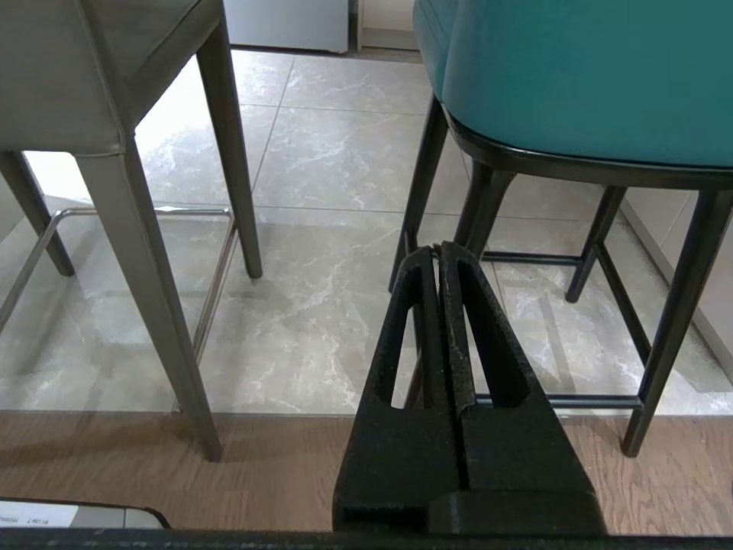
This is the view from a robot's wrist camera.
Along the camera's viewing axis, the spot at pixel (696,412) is 88.7 cm out.
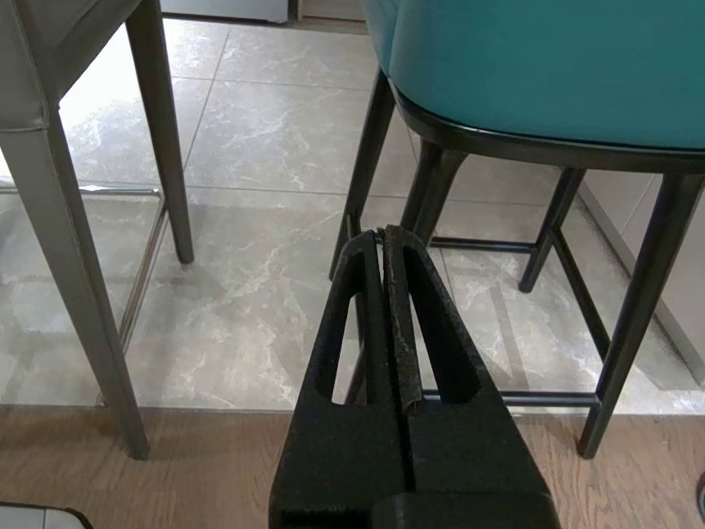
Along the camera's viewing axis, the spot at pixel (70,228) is 49.2 cm out.
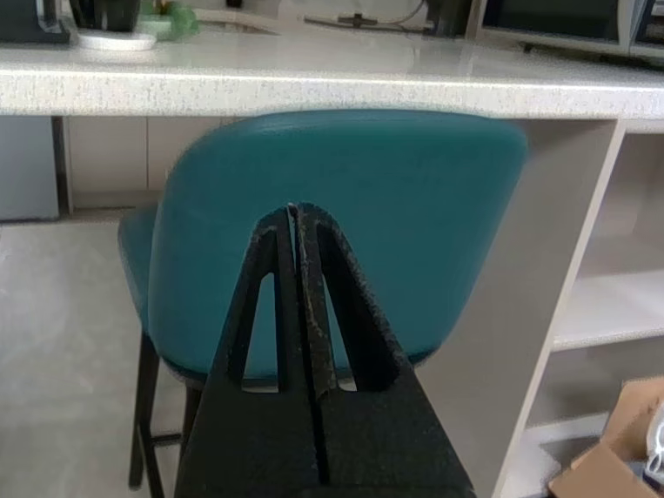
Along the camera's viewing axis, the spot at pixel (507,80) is 70.6 cm out.
